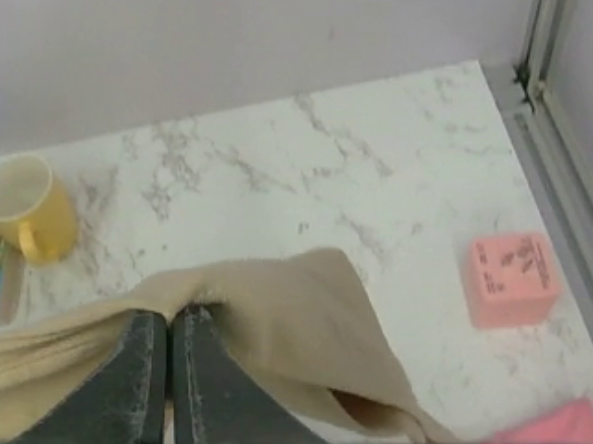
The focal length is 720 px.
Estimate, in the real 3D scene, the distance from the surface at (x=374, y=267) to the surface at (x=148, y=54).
~12.5 inches
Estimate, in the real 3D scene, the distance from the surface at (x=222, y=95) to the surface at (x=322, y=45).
~4.9 inches
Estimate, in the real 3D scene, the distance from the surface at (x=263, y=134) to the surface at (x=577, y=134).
~12.7 inches
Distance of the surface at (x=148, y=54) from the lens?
~29.4 inches
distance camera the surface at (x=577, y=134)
~31.0 inches
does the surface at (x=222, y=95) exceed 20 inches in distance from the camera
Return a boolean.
true
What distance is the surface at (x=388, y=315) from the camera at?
~26.9 inches
